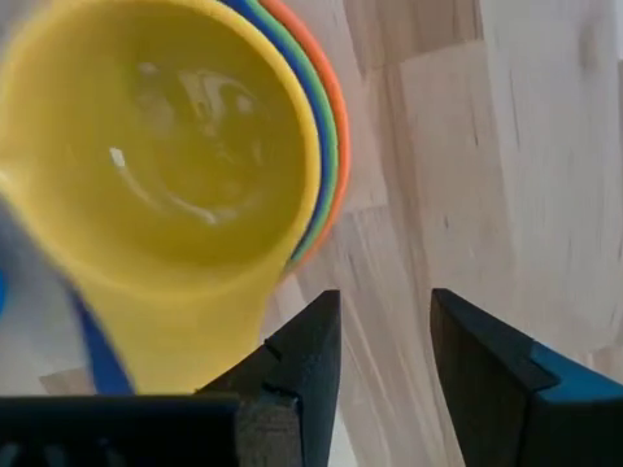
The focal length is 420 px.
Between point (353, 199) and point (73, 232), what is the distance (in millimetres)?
93

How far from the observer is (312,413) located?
64mm

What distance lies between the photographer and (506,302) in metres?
0.171

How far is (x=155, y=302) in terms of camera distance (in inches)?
4.35

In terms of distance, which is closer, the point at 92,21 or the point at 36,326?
the point at 92,21

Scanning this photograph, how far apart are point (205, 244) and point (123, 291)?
0.026 metres

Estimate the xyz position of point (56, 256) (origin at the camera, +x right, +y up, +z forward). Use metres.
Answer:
(-0.062, -0.006, 0.109)

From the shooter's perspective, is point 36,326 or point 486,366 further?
point 36,326

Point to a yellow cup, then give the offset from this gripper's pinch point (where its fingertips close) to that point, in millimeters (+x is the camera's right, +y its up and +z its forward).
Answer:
(162, 183), offset (-68, 35, 33)

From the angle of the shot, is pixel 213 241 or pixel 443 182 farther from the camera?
pixel 443 182

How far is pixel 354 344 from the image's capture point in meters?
0.185

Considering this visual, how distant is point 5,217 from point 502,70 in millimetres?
200

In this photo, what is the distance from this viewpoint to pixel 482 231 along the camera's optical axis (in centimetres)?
16.1

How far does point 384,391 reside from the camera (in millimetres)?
192

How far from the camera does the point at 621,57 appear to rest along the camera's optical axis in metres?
0.135

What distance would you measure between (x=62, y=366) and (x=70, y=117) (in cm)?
14.0

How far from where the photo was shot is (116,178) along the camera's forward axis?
0.128 meters

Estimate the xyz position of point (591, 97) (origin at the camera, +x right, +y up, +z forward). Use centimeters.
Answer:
(10.0, 4.8, 14.0)
